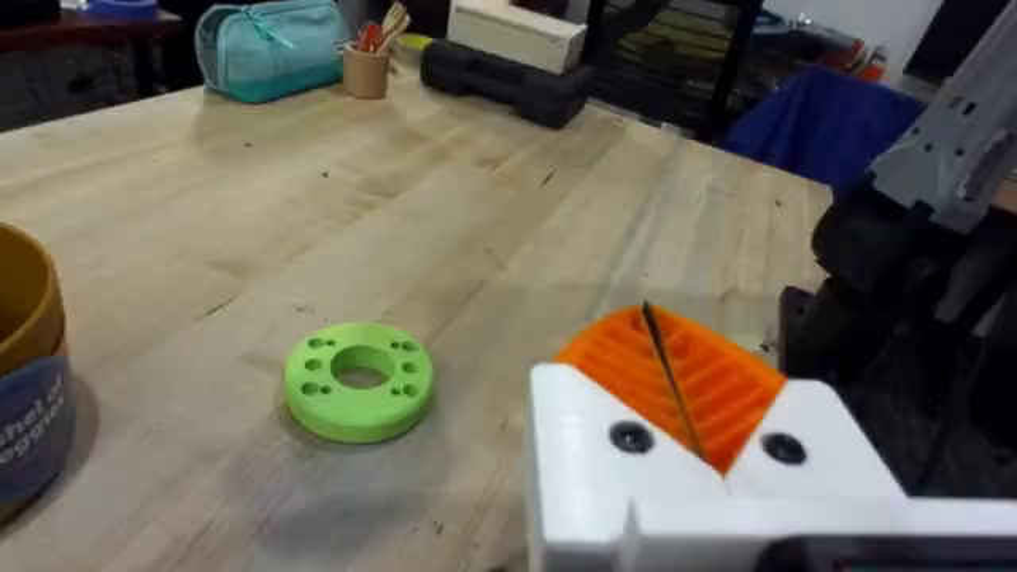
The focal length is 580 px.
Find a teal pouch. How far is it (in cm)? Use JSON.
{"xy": [272, 45], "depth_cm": 67.3}
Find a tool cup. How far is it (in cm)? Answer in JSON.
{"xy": [366, 67], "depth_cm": 74.3}
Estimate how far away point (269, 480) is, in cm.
29.9
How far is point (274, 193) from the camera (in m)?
0.527
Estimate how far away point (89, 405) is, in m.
0.313
